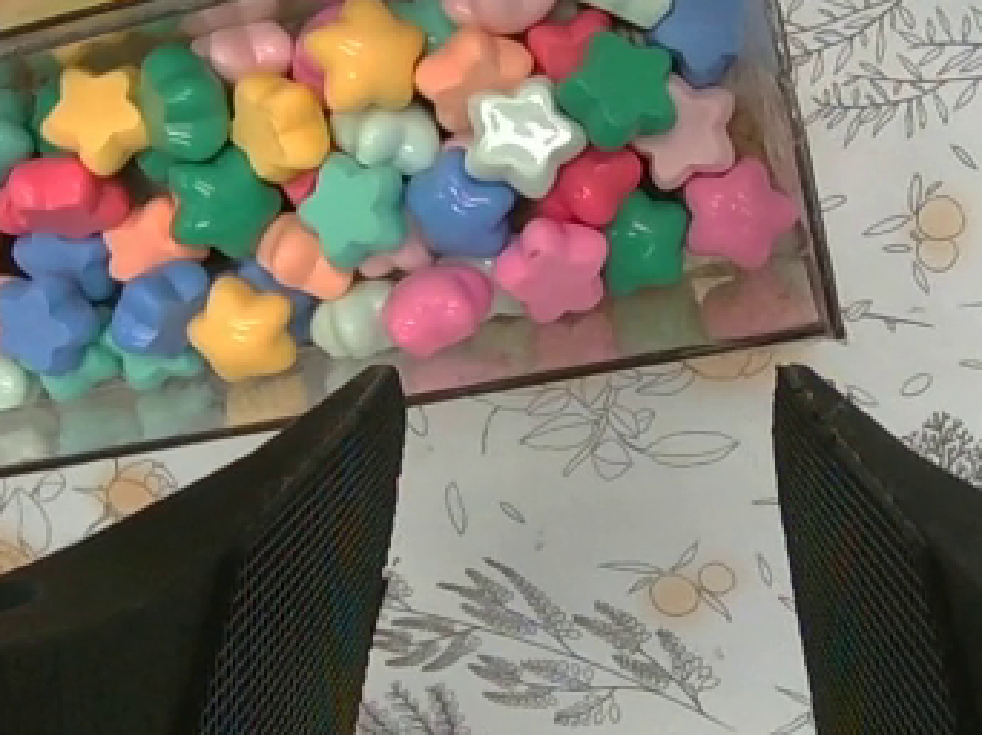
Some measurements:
* **the star candies @ <340, 190> - width:** 20 millimeters
* **depth of the star candies @ <340, 190>:** 230 millimeters
